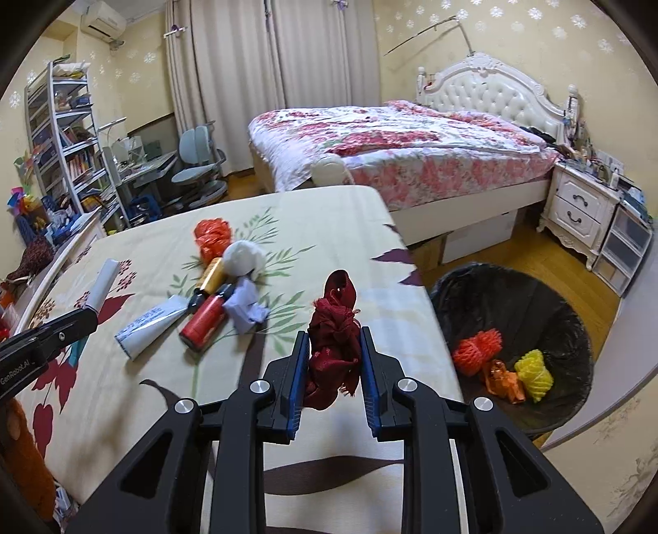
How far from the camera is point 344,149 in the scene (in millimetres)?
677

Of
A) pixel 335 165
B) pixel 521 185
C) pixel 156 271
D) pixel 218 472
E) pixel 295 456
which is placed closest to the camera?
pixel 218 472

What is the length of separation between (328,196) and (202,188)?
8.049 ft

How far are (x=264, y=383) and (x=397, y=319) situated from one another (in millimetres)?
158

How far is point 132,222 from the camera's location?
4.617 feet

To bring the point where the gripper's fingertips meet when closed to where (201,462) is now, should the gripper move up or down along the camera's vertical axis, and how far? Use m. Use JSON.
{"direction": "down", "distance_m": 0.018}

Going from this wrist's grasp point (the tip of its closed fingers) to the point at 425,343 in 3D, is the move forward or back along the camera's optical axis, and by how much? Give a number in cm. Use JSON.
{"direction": "forward", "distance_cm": 6.6}

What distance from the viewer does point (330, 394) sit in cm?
10.4

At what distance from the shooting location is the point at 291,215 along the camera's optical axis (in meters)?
0.371

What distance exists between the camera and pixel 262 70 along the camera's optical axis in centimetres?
202.6

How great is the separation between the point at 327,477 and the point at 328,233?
271 mm

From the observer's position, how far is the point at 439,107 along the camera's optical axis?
7.005 ft

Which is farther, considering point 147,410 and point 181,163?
point 181,163

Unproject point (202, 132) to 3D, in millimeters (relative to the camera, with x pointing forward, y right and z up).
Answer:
(1934, -1261, 1412)

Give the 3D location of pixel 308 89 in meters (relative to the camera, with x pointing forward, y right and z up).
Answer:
(2.361, -0.281, 2.193)

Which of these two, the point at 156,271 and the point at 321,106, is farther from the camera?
the point at 321,106

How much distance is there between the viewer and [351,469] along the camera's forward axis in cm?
12.4

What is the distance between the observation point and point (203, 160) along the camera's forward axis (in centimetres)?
214.5

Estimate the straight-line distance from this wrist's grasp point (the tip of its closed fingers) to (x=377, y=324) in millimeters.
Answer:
91

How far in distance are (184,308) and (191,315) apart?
0.43 inches

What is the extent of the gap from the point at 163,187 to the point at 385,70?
125.10 inches

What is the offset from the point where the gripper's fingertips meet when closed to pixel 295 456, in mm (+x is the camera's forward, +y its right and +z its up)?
(2, -25, -80)

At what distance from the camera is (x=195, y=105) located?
1972 millimetres

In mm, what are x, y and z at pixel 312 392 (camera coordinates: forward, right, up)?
(101, -9, -50)

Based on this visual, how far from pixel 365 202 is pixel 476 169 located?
2.561 feet

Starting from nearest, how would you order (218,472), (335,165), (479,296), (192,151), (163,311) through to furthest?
(218,472), (163,311), (479,296), (335,165), (192,151)

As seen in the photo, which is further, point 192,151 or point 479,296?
point 192,151
